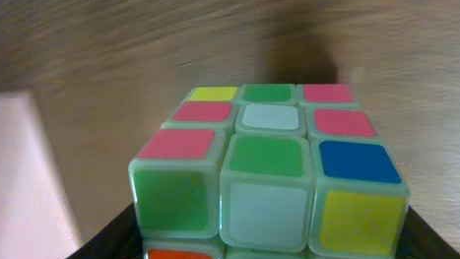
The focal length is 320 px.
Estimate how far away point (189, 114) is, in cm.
8.6
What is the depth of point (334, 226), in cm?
6.3
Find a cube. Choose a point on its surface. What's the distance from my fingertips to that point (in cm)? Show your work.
Where the fingertips would meet: pixel (250, 202), depth ≈ 9.5 cm
Cube: pixel (266, 179), depth ≈ 6.2 cm
Forward = object depth - fingertip depth = 6.2 - 9.5 = -3.3 cm
Right of the fingertips ≈ 0.3 cm
Down from the fingertips ≈ -1.7 cm
Distance = √(forward² + right² + down²) = √((-3.3)² + 0.3² + (-1.7)²) = 3.7 cm
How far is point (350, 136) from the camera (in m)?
0.077
